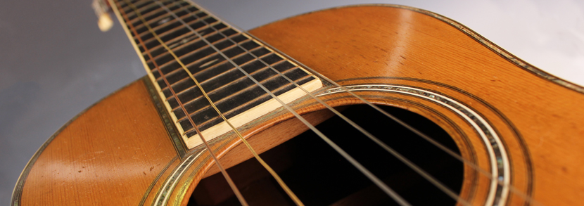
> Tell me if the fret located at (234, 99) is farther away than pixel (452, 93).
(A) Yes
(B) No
A
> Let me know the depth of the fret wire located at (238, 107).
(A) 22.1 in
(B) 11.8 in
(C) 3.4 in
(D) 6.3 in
D
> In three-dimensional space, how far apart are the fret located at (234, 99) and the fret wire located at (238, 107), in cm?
0.6 cm
